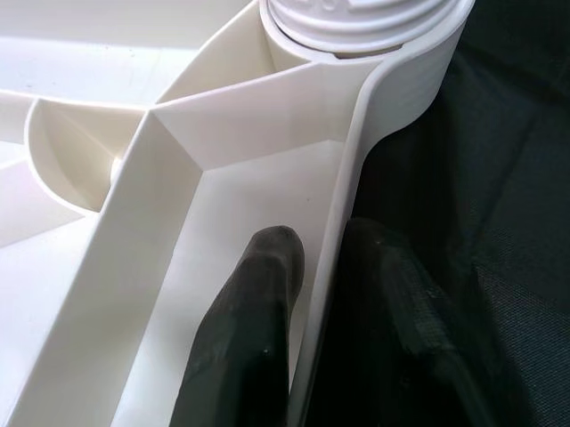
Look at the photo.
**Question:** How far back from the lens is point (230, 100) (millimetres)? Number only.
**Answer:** 109

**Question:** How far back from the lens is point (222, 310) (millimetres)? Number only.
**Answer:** 63

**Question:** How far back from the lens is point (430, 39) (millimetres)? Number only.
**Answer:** 92

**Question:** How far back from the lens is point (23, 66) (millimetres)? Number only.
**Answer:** 203

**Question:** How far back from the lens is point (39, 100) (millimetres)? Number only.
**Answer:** 127

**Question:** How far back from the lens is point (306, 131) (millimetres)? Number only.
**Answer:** 124

